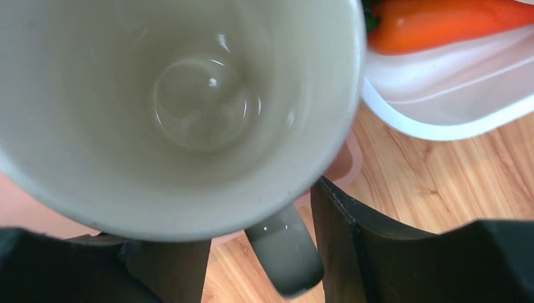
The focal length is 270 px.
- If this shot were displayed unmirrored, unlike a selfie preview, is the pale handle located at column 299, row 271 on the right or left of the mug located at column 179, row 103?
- Right.
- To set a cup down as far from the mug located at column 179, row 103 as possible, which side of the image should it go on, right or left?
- Right.
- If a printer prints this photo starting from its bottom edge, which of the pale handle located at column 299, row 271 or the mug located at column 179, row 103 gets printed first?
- The pale handle.
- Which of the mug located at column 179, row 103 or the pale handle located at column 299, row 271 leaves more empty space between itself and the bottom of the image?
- The mug.
